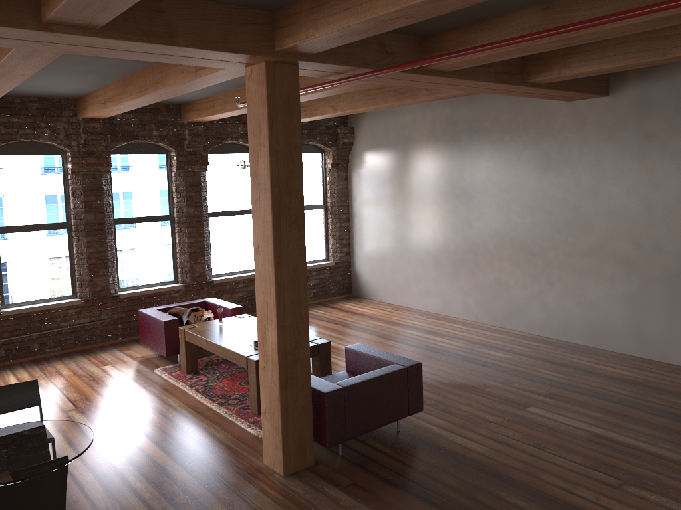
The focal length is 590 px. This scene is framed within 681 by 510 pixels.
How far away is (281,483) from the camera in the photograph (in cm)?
436

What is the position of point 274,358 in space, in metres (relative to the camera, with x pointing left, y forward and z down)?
(0.49, 4.39, 0.97)

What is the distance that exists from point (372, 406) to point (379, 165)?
5961mm

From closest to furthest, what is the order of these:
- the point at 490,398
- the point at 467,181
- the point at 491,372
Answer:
the point at 490,398
the point at 491,372
the point at 467,181

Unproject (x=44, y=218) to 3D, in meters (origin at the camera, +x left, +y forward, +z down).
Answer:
(3.96, 7.87, -0.13)

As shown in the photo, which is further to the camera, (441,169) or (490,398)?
(441,169)

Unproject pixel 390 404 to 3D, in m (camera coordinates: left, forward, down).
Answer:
(-0.42, 4.94, 1.49)

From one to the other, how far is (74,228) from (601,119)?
22.8 feet

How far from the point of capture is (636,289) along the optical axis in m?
6.92

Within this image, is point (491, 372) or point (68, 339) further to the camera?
point (68, 339)

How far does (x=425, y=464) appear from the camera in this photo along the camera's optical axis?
4566mm

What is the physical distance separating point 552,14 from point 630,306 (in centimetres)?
431

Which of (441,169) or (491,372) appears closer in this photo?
(491,372)

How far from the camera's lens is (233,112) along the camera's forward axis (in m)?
7.70

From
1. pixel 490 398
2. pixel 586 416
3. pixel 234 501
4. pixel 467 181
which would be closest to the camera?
pixel 234 501

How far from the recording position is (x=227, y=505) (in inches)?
161

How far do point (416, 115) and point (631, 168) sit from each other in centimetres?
354

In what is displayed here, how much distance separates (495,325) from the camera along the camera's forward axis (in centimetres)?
855

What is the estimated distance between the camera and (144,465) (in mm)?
4700

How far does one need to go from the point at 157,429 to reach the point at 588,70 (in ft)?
16.8

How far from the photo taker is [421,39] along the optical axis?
4.95 m

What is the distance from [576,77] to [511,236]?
9.76 feet

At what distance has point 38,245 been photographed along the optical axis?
783 centimetres
